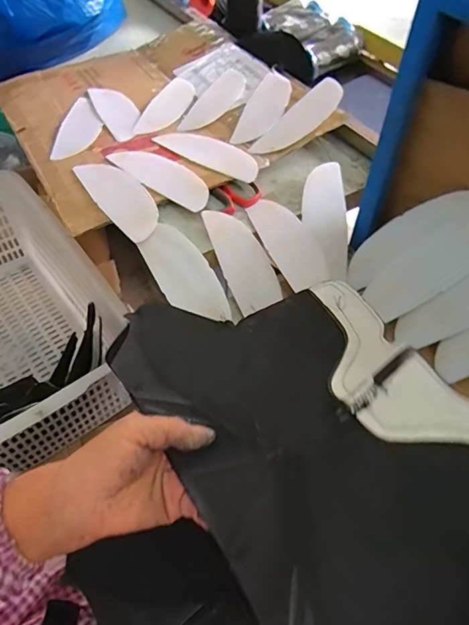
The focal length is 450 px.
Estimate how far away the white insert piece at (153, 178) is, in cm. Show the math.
Edge pixels: (109, 154), (204, 207)
Actual size ~ 17.3 cm
Size in pixels = sqrt((204 - 109)**2 + (207 - 154)**2) = 109 px
Depth = focal length * actual size / size in pixels = 450 * 17.3 / 109 = 71.4 cm
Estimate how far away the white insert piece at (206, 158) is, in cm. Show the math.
Edge pixels: (155, 137), (257, 177)
Actual size ~ 18.0 cm
Size in pixels = sqrt((257 - 155)**2 + (177 - 137)**2) = 110 px
Depth = focal length * actual size / size in pixels = 450 * 18.0 / 110 = 73.6 cm
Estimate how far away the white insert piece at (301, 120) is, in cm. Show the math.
Edge pixels: (253, 154), (336, 80)
Actual size ~ 19.1 cm
Size in pixels = sqrt((336 - 253)**2 + (154 - 80)**2) = 111 px
Depth = focal length * actual size / size in pixels = 450 * 19.1 / 111 = 77.4 cm
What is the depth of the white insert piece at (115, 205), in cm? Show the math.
Edge pixels: (76, 166), (148, 237)
Actual size ~ 15.1 cm
Size in pixels = sqrt((148 - 76)**2 + (237 - 166)**2) = 101 px
Depth = focal length * actual size / size in pixels = 450 * 15.1 / 101 = 67.3 cm
